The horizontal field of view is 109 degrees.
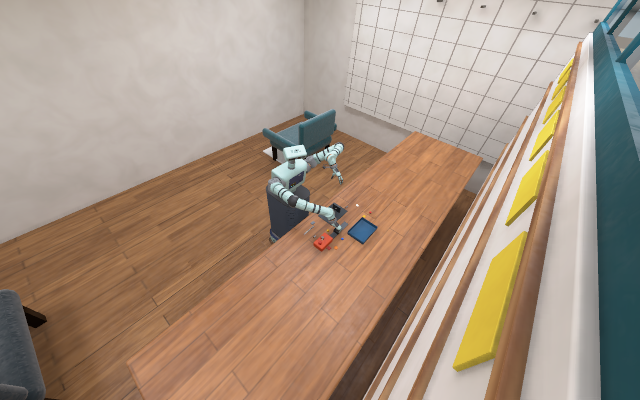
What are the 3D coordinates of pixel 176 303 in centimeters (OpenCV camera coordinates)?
(-146.0, 105.3, 235.5)

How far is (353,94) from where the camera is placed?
4321 millimetres

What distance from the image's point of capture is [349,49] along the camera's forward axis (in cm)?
399.5

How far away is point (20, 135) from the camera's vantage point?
2410 millimetres

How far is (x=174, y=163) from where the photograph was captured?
3784 millimetres

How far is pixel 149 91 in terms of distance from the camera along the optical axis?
3.052m

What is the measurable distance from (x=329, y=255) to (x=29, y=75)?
3382 millimetres

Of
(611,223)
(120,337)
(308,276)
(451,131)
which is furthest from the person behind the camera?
(451,131)

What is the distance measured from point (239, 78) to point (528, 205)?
14.193ft

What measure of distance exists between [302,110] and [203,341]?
5.073 m

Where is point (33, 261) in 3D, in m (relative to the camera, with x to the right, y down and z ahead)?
(-3.192, 0.685, 2.579)

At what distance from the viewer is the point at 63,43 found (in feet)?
7.623

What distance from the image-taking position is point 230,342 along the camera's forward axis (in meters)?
1.326

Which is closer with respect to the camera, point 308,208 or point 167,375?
point 167,375

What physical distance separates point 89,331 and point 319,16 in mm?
5265

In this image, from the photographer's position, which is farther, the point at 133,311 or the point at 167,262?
the point at 167,262

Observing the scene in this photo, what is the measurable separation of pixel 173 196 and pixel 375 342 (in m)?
3.254

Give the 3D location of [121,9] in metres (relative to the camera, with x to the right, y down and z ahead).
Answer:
(-2.148, -2.061, 2.504)

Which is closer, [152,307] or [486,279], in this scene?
[486,279]

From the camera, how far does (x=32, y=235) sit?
2808mm

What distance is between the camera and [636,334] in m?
0.200

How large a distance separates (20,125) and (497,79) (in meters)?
5.363

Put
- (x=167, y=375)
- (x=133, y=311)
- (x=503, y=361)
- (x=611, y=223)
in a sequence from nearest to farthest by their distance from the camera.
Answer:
1. (x=503, y=361)
2. (x=611, y=223)
3. (x=167, y=375)
4. (x=133, y=311)
